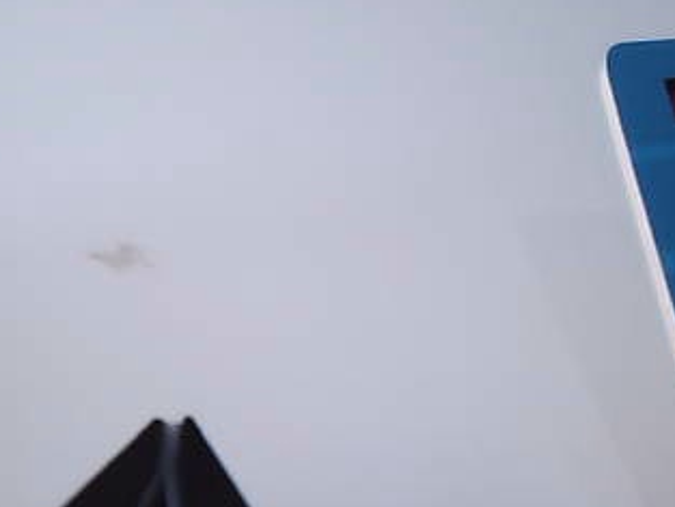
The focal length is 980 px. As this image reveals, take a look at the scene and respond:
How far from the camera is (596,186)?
39.4cm

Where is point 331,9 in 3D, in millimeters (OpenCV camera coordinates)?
(-4, -115, 468)

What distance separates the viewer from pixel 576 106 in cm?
42.7

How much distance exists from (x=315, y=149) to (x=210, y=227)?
2.33 inches

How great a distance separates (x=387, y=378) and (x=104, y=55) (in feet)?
0.67

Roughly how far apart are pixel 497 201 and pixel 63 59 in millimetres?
197

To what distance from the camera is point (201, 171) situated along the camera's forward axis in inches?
15.03

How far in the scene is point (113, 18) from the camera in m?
0.45

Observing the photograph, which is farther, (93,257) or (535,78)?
(535,78)

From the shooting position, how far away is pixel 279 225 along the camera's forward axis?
0.37 meters

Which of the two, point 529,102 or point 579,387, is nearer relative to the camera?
point 579,387

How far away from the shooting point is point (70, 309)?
335 mm

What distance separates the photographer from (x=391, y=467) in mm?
312

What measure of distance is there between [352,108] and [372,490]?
0.17 metres

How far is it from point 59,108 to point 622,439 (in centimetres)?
25.0

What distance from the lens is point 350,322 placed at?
342mm

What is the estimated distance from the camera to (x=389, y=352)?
33.6cm

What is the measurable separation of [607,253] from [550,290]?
3.0 cm

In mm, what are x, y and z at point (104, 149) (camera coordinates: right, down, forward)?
(-93, -42, 385)

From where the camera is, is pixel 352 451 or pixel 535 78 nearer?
pixel 352 451

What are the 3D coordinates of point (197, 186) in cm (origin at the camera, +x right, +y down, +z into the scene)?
(-5.4, -2.6, 37.6)
